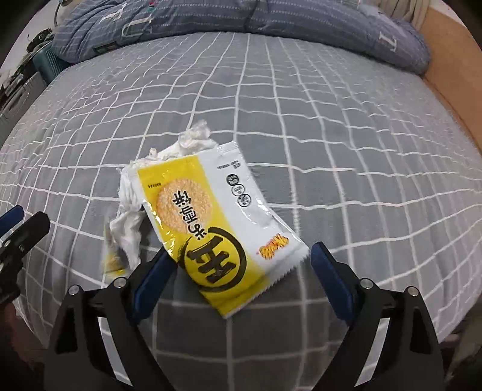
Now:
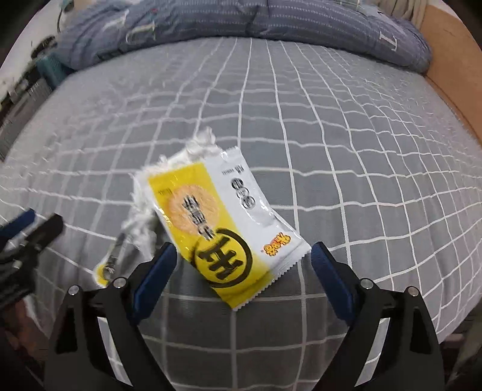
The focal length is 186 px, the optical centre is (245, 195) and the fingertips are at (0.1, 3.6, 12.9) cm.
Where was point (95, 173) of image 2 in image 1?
[84, 168]
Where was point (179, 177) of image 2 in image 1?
[171, 170]
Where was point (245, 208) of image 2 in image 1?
[241, 206]
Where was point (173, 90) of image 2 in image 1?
[167, 83]
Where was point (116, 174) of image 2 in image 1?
[105, 169]
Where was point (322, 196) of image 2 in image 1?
[322, 195]
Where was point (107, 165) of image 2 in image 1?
[97, 160]
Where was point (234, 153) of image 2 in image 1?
[230, 147]
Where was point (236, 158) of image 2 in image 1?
[232, 153]
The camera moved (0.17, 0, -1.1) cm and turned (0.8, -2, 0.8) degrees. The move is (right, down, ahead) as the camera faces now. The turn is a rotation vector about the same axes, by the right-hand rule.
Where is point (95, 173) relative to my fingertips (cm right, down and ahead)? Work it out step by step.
In image 1: (84, 168)
Lens distortion: too large to triangulate
Estimated depth ≈ 17.1 cm
Right of the camera ≈ -18.4 cm
Down from the camera ≈ -2.8 cm
Offset = (right, down, depth) − fingertips = (-18.4, -2.8, 17.1) − (0.1, 3.6, 12.9) = (-18.5, -6.4, 4.2) cm
Between the fingers? no
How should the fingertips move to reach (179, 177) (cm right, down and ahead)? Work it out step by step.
In image 1: (171, 170)
Lens distortion: small
Without the rotation = (171, 170) rotated by (-0.8, 2, -0.8) degrees = (178, 174)
Parallax in y = 174 − 177 = -3 px, too small to triangulate
Estimated depth ≈ 13.8 cm
Right of the camera ≈ -5.1 cm
Down from the camera ≈ -1.4 cm
Offset = (right, down, depth) − fingertips = (-5.1, -1.4, 13.8) − (0.1, 3.6, 12.9) = (-5.2, -5.0, 0.9) cm
Between the fingers? no
